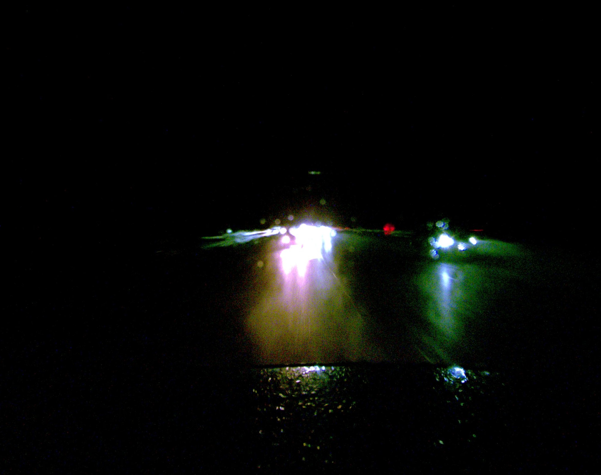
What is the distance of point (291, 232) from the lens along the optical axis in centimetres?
2154

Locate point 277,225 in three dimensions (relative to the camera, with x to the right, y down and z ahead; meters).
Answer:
(-6.34, -3.25, 72.81)

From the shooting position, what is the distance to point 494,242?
18.8m

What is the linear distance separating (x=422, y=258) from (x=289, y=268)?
21.6 ft

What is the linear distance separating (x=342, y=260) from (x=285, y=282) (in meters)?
5.26

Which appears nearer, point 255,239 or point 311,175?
point 311,175

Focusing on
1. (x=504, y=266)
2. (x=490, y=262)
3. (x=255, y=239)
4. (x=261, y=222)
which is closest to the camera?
(x=504, y=266)

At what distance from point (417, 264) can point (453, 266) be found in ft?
4.26

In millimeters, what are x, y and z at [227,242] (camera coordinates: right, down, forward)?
(-5665, 355, 20913)

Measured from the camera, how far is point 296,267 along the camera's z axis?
36.5ft

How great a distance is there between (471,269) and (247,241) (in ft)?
79.8

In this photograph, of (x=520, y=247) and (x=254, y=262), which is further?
(x=520, y=247)

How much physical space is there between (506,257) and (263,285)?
11336mm

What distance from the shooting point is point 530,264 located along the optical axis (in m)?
9.99

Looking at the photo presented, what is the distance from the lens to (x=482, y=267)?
980cm

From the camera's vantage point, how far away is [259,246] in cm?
2392

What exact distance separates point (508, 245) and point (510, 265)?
939 cm

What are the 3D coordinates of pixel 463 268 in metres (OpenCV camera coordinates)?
(5.91, 1.11, 9.69)

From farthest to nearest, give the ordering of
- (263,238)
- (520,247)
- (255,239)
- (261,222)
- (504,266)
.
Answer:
(261,222) → (263,238) → (255,239) → (520,247) → (504,266)

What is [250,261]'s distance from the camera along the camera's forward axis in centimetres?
1360

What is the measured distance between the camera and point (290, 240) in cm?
2152

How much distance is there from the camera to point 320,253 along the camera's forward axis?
1673 cm

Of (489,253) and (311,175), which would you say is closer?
(489,253)
